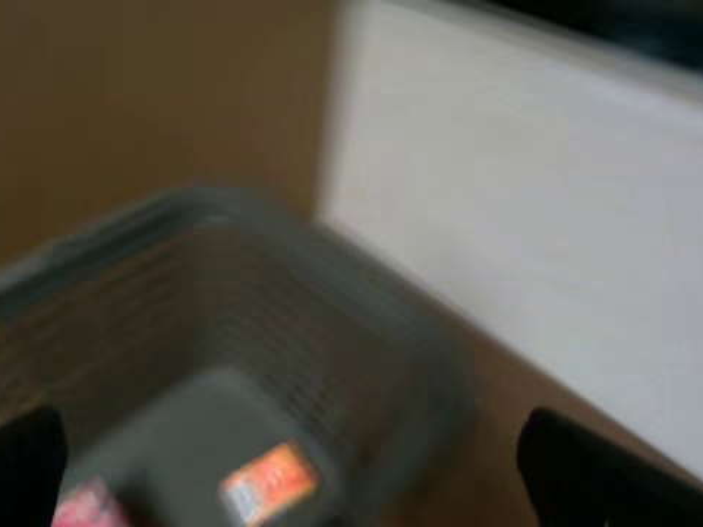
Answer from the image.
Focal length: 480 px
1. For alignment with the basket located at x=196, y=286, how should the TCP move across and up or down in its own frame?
It's 9.7 cm left and 16.8 cm down in the gripper's frame.
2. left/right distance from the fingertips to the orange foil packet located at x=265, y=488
Something like 2.3 cm left.
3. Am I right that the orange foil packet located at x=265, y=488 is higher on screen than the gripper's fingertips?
No.
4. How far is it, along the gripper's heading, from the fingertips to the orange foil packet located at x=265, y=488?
It's 24.5 cm.
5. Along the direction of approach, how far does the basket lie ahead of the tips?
Close to 36.5 cm.
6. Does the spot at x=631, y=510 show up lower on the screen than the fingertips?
Yes.
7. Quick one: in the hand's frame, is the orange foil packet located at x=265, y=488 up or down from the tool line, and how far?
Go 32.4 cm down.
